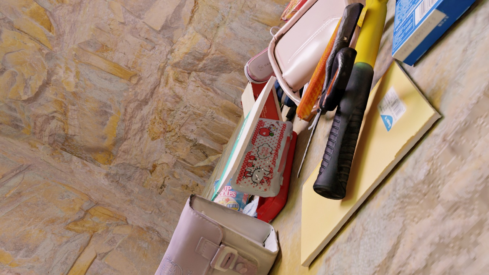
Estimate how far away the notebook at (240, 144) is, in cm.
63.0
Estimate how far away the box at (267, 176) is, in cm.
63.6
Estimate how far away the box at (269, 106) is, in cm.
82.1
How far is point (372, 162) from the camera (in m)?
0.38
